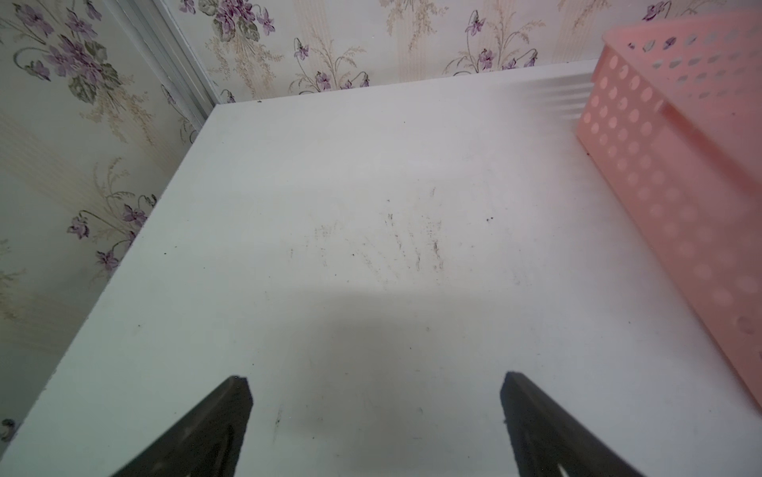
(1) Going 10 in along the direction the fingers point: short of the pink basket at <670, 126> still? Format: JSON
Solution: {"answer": false}
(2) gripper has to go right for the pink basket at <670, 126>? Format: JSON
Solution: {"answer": true}
